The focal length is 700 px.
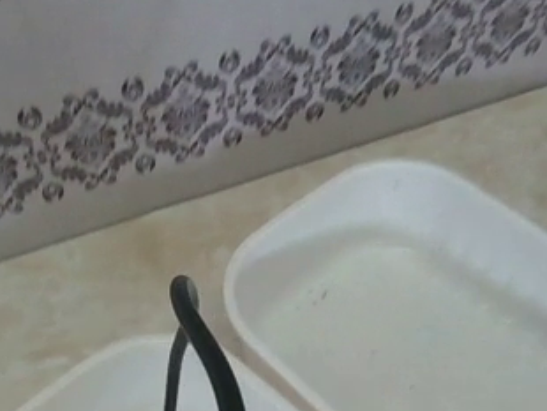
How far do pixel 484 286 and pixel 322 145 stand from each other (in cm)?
15.4

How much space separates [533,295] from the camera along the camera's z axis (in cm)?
39.5

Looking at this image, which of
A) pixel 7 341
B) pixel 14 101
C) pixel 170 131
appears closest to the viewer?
pixel 14 101

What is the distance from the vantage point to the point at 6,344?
0.393 metres

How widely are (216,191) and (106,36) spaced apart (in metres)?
0.145

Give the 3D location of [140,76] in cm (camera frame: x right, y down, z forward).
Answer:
(-7.5, -7.2, 39.7)

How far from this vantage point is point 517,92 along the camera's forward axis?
563 millimetres

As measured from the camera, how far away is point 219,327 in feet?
1.293

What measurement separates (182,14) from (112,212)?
5.45 inches

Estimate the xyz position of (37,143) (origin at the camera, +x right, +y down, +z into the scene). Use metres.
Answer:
(-0.134, -0.035, 0.394)

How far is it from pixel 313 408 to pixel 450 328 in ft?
0.444

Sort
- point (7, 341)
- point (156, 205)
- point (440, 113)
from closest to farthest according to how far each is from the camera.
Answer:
point (7, 341) < point (156, 205) < point (440, 113)

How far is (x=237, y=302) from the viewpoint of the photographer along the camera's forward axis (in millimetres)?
345

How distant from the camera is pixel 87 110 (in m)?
0.395

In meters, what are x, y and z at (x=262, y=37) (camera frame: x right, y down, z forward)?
(-0.007, -0.096, 0.419)

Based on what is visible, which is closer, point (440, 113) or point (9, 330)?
point (9, 330)

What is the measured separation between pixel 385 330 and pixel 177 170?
0.167 m

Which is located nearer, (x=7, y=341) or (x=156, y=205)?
(x=7, y=341)

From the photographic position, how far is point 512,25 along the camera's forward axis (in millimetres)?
510

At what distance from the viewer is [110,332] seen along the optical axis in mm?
401

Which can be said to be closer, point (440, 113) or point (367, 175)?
point (367, 175)

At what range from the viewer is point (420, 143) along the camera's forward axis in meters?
0.520

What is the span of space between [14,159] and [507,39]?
13.68 inches
